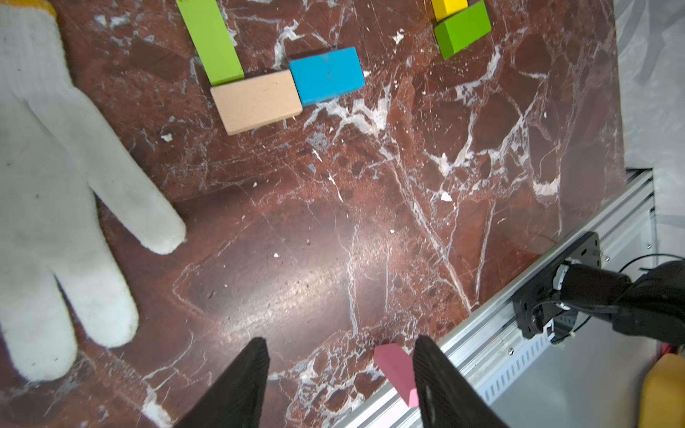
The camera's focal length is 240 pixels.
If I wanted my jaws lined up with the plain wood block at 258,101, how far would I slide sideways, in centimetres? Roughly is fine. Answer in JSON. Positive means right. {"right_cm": -6}
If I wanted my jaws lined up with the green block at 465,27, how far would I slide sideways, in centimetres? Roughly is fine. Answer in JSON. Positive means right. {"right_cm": 13}
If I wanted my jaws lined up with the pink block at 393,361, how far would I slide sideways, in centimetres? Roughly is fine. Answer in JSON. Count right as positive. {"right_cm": 5}
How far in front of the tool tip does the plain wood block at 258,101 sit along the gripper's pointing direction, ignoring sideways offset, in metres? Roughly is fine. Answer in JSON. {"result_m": 0.13}
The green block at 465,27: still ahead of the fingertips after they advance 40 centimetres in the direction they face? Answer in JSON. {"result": false}
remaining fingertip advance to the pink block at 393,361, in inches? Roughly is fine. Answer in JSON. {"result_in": 3}
